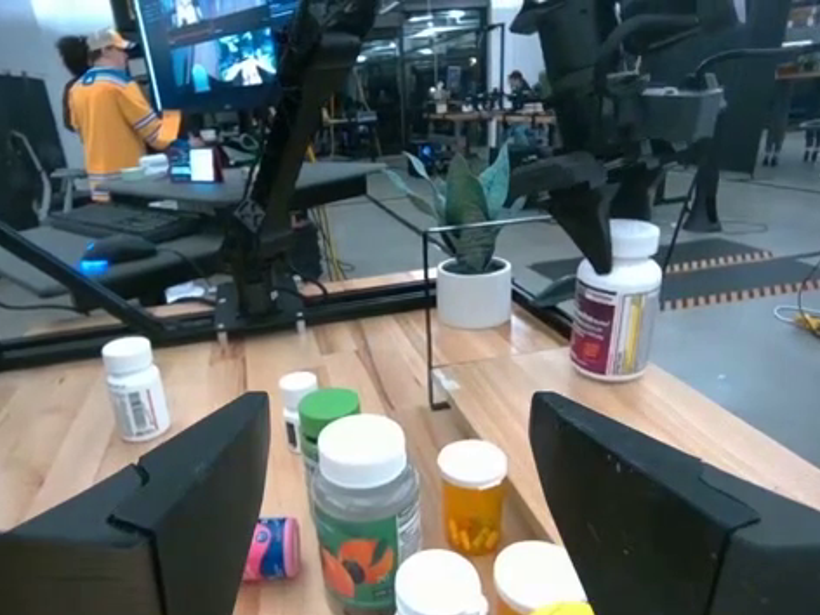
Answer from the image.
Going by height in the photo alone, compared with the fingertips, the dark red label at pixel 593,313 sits higher.
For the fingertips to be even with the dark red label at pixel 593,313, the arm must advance 338 mm.
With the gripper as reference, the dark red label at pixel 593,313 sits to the right.
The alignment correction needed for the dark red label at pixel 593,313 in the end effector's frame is 185 mm to the right and 105 mm down.
